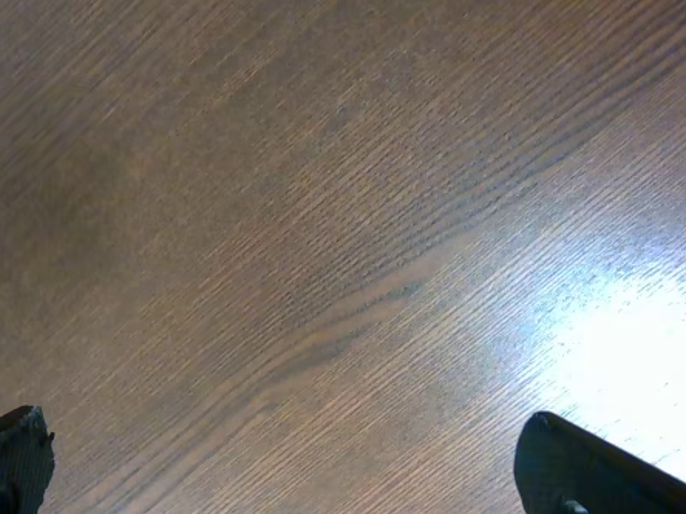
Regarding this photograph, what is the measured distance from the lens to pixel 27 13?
9.26 inches

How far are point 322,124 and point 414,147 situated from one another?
48 millimetres

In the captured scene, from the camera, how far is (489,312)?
0.267 metres

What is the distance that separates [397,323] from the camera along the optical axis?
0.263m

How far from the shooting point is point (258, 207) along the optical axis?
0.830ft

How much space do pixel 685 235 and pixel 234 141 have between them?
9.10 inches

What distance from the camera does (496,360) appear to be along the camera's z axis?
0.883ft

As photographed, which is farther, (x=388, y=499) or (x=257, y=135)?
(x=388, y=499)

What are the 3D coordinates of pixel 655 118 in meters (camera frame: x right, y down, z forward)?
(0.153, -0.069, 0.264)

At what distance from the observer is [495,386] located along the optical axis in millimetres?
270

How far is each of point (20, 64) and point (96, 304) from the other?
0.428 ft

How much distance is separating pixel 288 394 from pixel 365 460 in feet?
0.177

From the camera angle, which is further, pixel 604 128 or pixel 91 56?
pixel 604 128

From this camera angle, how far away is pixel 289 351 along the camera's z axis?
260 mm

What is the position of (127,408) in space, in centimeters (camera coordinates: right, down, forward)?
(-11.5, 8.1, 25.6)

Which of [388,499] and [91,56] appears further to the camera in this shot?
[388,499]

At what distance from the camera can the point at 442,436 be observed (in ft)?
0.886

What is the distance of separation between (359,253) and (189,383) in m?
0.112

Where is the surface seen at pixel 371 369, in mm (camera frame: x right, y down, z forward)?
(14, 58, 264)

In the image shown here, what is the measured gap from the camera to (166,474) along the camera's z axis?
261 millimetres

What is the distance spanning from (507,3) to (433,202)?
0.339 ft
